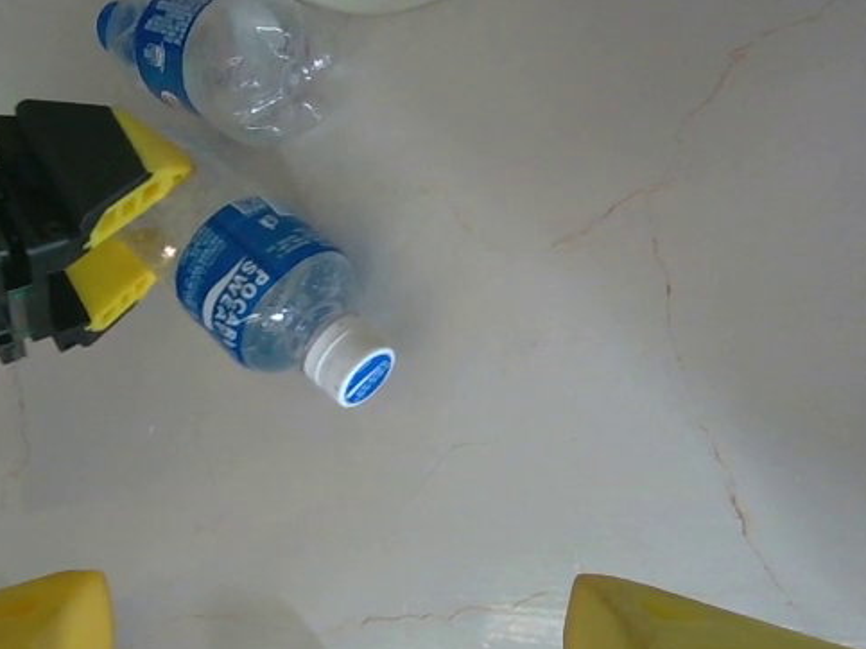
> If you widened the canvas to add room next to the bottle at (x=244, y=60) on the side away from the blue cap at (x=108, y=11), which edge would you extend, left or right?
right
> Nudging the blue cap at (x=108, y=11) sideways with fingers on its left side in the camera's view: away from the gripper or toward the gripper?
toward the gripper
